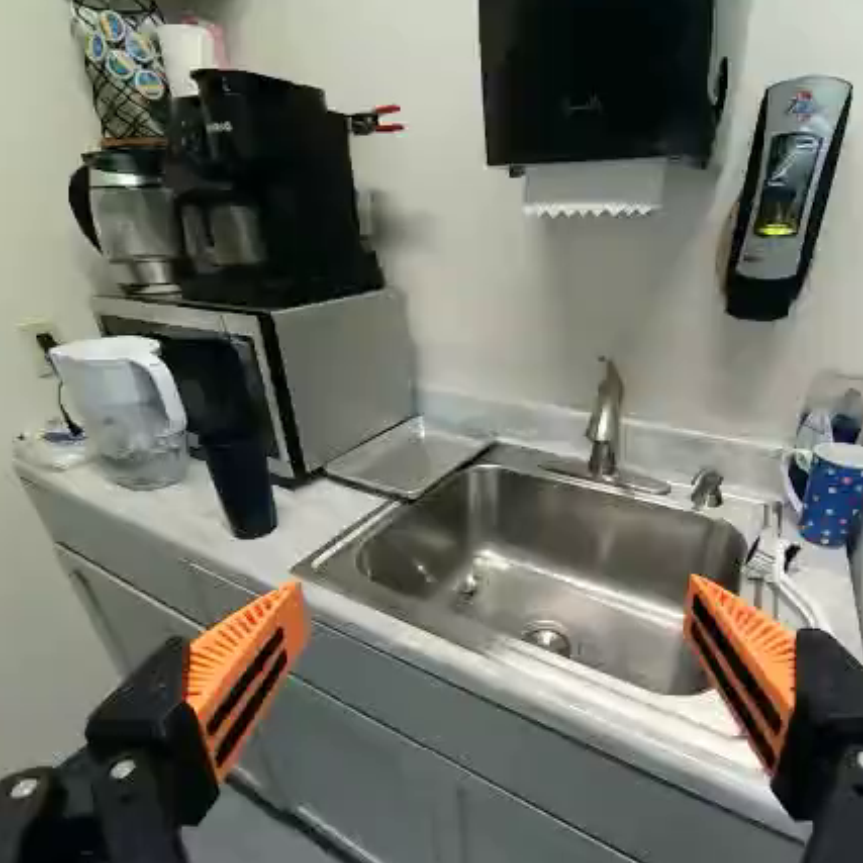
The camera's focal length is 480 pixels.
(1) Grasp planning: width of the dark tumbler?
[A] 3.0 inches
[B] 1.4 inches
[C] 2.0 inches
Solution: [A]
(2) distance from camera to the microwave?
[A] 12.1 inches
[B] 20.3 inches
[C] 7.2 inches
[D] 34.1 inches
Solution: [D]
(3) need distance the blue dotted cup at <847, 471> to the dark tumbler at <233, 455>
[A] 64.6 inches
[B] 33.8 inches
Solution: [B]
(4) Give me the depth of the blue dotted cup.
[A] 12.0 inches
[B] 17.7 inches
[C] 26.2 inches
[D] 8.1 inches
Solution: [C]
